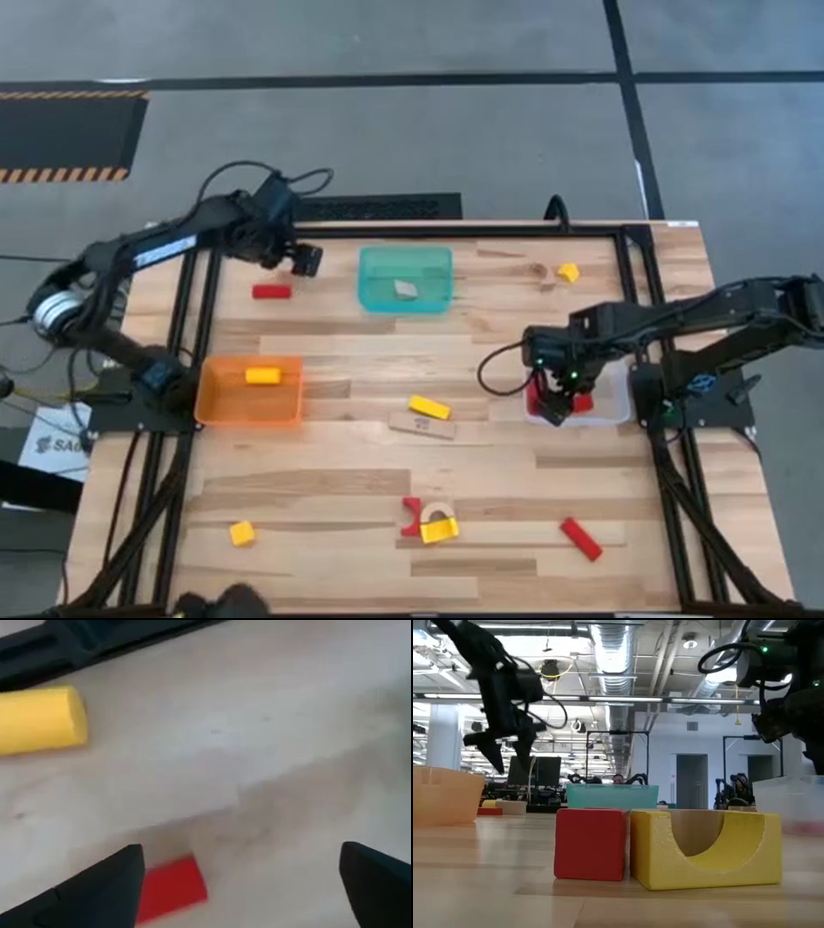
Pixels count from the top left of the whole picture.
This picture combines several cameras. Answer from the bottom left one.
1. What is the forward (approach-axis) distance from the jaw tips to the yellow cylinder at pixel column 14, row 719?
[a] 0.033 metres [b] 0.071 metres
b
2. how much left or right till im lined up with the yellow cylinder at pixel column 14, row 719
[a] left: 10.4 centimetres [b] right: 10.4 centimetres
a
